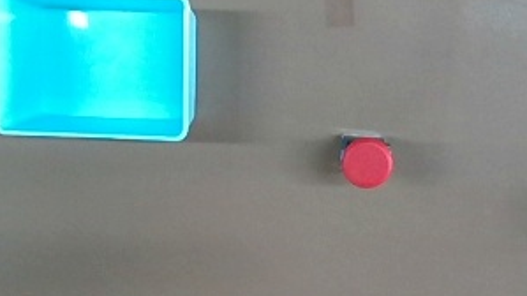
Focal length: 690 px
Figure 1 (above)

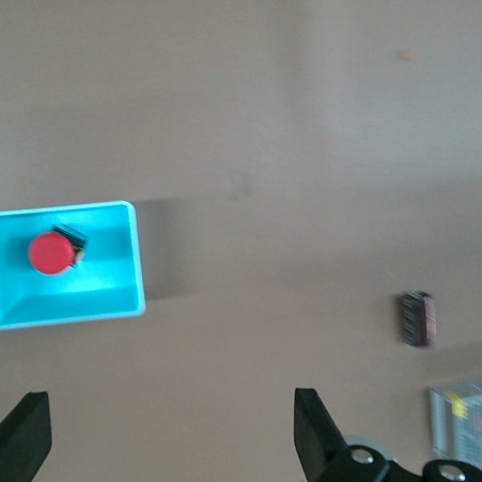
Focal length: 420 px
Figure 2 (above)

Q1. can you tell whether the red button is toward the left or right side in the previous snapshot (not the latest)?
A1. Right

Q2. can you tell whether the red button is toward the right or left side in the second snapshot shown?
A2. Left

